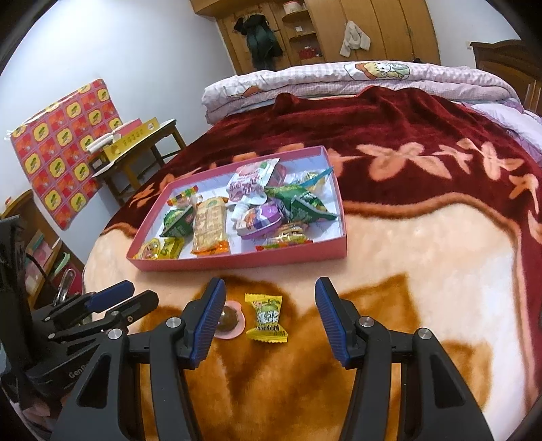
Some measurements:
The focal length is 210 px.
> is the pink shallow box at (298, 259) closer than 10 in to the camera
Return a boolean.
true
> Is the point at (174, 296) nearer to the point the photo was taken from than the pink-rimmed cup at (228, 318)? Return a boolean.
false
> I'd like the distance from the camera to the yellow wrapped candy at (267, 317). [inches]
6.1
> Find the real distance, not the image one, between the pink shallow box at (298, 259) and the point at (366, 184). [inches]
5.7
> Is the point at (261, 269) at a shallower depth than the point at (226, 326)? Return a boolean.
false
> Can you tell if the point at (140, 90) is closer to the camera than the point at (366, 184)? Return a boolean.
false
